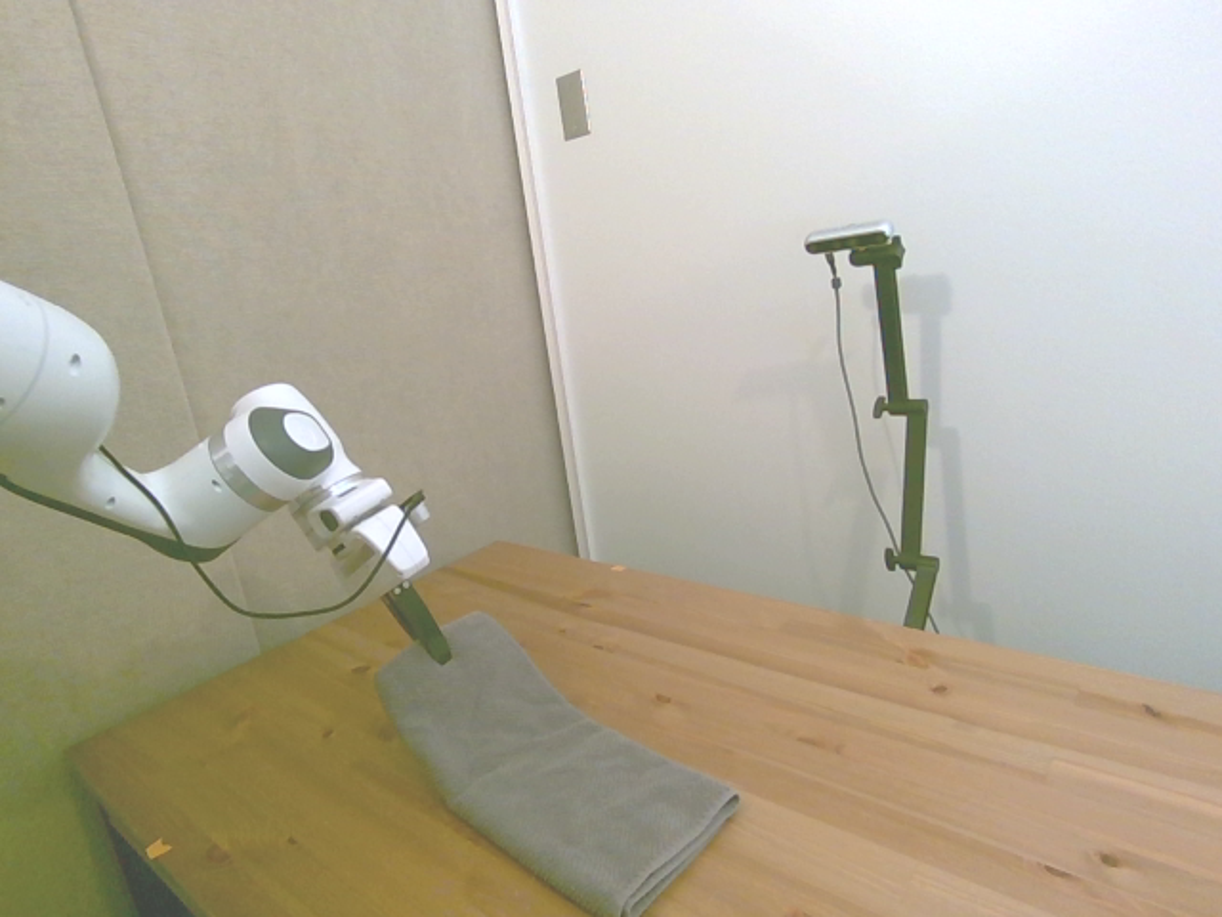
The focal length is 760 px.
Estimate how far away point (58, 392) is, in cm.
50.2
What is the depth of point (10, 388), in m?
0.47
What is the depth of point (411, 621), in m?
0.82
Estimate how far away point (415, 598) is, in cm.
82.7
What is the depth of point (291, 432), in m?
0.72
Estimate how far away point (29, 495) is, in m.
0.58
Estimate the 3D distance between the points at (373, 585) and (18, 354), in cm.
42.3
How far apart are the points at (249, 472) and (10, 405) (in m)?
0.23
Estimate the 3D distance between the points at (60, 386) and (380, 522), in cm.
31.1
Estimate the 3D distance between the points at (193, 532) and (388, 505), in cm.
17.8
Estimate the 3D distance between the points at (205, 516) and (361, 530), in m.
0.14
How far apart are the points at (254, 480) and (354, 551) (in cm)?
15.3
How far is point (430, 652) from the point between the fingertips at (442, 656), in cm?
1.7
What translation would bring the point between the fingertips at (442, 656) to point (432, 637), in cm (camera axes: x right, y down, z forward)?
-0.8, -2.4, -1.0
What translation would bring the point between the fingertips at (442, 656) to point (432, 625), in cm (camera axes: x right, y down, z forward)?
-0.9, -3.6, -0.8
